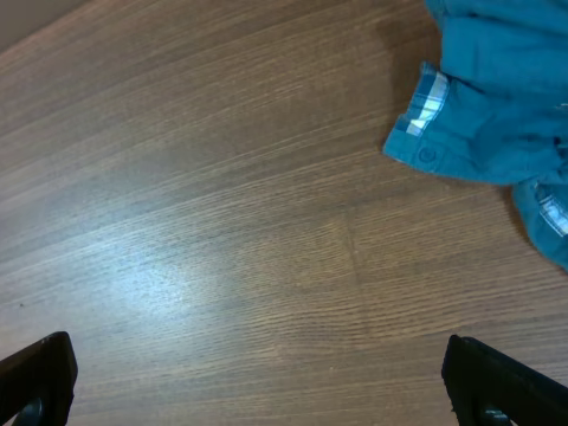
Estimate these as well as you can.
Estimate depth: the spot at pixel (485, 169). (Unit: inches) 9.9
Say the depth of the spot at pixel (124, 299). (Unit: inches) 13.8
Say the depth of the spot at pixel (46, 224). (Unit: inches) 15.0
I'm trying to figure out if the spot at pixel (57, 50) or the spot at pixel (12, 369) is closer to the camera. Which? spot at pixel (12, 369)
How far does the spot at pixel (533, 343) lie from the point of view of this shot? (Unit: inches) 10.3
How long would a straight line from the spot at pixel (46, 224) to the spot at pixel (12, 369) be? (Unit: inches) 14.4
